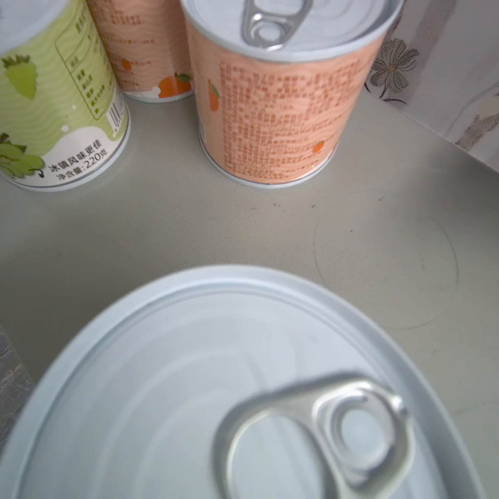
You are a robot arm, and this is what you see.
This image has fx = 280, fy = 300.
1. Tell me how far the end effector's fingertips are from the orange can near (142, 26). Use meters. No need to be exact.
0.15 m
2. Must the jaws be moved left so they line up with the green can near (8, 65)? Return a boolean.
True
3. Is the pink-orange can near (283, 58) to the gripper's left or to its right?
Right
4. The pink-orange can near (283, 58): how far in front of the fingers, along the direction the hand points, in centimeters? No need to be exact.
4 cm
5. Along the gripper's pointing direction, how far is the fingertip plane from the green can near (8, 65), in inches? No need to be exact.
2 in
